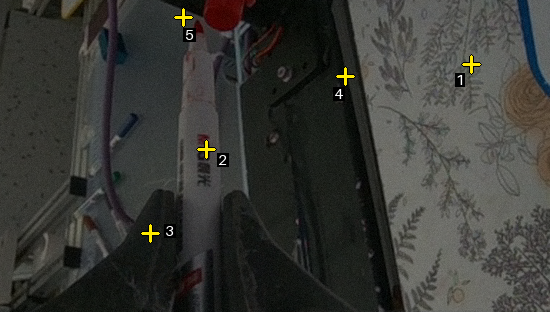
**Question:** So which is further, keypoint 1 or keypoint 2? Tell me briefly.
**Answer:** Looks like keypoint 1.

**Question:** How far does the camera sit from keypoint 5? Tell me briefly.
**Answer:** Maybe 0.750 meters.

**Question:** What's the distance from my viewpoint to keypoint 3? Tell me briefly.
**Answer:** Somewhere near 0.106 meters.

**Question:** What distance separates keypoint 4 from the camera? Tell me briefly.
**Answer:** About 0.486 meters.

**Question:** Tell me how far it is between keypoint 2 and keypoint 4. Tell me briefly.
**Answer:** Roughly 0.352 meters.

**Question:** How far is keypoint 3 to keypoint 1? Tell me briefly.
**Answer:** Roughly 0.318 meters in a straight line.

